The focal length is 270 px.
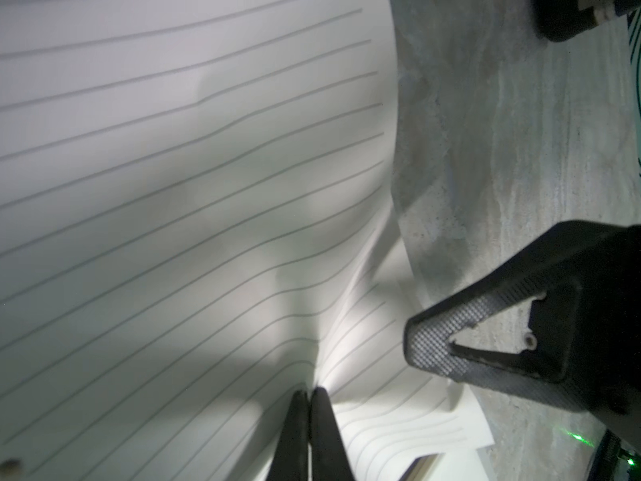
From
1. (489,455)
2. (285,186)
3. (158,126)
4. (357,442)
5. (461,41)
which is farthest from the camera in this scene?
(489,455)

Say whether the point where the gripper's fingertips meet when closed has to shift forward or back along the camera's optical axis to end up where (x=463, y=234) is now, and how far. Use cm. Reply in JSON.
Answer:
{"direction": "forward", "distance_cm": 5.3}

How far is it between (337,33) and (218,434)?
126 millimetres

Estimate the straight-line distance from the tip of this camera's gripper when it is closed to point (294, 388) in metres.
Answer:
0.006

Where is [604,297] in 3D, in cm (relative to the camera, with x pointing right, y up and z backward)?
(9.9, -1.8, -9.8)

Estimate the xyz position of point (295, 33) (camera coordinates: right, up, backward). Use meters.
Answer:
(-0.007, 0.057, -0.080)

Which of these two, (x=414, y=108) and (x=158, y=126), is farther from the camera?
(x=414, y=108)

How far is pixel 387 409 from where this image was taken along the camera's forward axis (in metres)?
0.118

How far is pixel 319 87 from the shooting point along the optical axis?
0.086m

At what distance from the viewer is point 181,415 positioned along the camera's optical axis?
0.078 m

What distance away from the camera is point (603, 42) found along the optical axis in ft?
0.782

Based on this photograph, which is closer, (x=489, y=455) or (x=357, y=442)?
(x=357, y=442)

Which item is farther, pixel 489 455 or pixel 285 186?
pixel 489 455

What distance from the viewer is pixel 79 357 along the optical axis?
62 mm

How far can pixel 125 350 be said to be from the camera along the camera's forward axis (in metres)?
0.068

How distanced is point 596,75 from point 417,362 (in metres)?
0.289

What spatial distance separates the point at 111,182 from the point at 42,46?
0.090 feet

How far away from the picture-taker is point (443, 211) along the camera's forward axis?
13.7 cm

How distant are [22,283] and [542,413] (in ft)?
1.016

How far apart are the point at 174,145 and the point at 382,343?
0.337 feet

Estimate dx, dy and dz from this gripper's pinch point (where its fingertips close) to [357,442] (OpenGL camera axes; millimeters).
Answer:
(20, -29, -20)

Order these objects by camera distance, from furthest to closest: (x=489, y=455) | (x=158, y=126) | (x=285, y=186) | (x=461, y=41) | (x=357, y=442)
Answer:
(x=489, y=455) > (x=461, y=41) > (x=357, y=442) > (x=285, y=186) > (x=158, y=126)

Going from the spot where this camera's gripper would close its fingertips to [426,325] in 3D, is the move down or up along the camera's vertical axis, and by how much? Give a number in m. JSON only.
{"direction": "up", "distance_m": 0.023}

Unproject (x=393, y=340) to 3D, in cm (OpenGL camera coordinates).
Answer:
(3.2, -4.1, -11.9)

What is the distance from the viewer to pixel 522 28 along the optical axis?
0.168 metres

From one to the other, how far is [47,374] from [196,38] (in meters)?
0.083

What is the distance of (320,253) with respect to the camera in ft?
0.312
